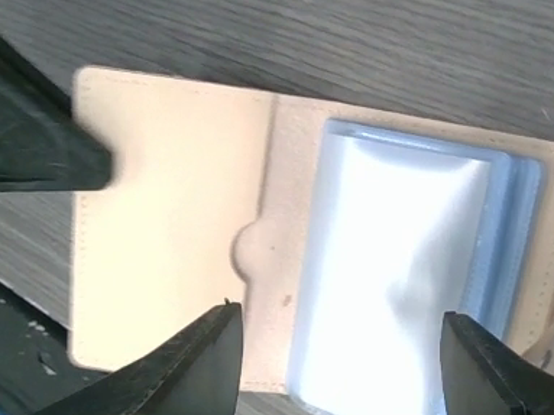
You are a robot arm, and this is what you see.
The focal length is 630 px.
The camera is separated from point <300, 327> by 20.5 centimeters.
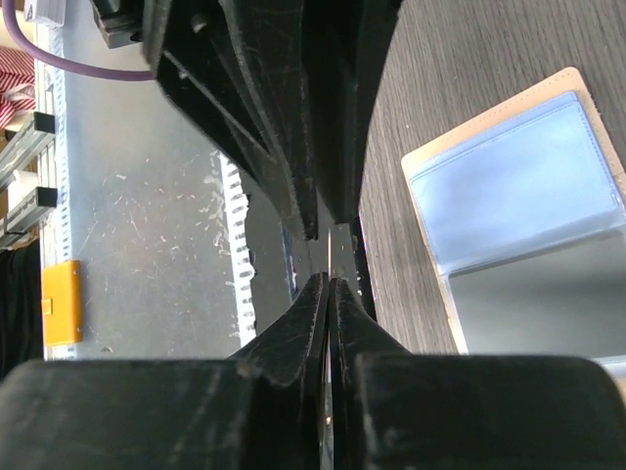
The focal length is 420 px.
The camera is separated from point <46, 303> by 58.4 centimeters.
